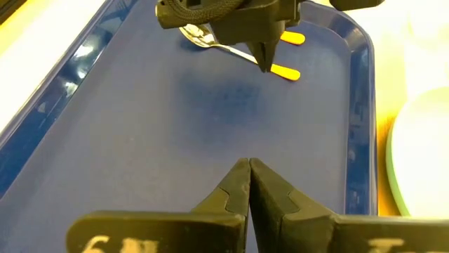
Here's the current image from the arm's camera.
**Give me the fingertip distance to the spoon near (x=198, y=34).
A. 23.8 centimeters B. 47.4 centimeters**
A. 23.8 centimeters

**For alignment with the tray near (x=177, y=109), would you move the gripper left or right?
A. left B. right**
A. left

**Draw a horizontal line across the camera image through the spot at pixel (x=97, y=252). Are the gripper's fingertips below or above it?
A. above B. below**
A. above

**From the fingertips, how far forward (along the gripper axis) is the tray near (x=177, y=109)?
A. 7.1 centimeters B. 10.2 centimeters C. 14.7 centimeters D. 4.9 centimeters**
C. 14.7 centimeters

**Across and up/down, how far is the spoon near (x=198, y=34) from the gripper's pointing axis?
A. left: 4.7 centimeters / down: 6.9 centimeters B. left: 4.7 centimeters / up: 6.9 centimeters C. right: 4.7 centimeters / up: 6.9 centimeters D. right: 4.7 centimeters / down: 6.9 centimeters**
B. left: 4.7 centimeters / up: 6.9 centimeters

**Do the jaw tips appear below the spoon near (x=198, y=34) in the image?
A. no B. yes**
B. yes

